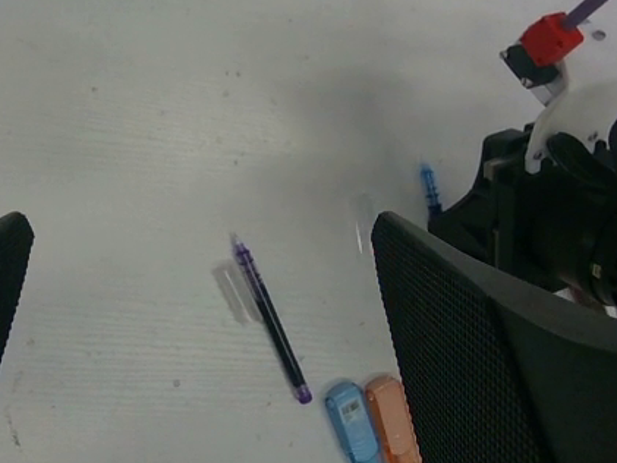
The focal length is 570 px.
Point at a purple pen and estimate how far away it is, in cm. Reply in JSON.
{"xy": [241, 254], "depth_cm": 37.2}
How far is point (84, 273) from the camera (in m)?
0.343
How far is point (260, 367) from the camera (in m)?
0.374
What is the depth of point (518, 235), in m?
0.308
